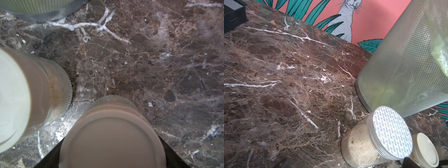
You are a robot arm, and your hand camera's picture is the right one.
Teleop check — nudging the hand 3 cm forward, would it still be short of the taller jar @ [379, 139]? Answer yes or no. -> Yes
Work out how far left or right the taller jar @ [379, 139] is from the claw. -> It comes to 4.9 cm to the right.
